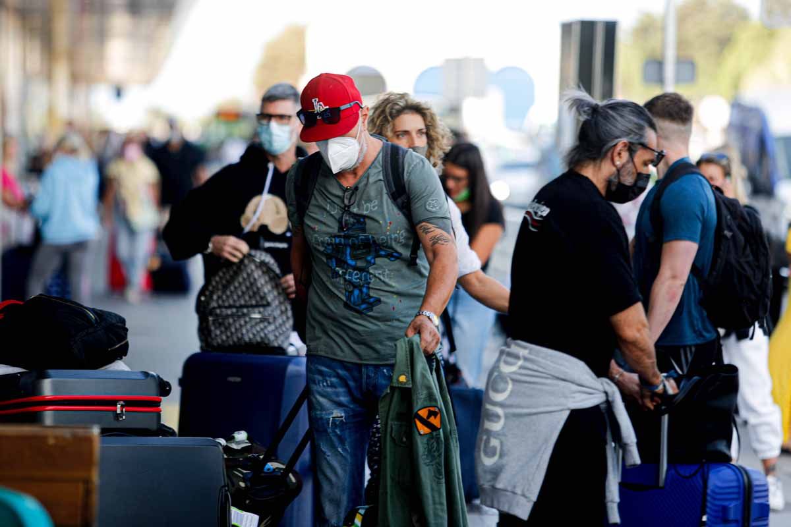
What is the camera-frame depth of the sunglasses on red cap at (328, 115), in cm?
784.0
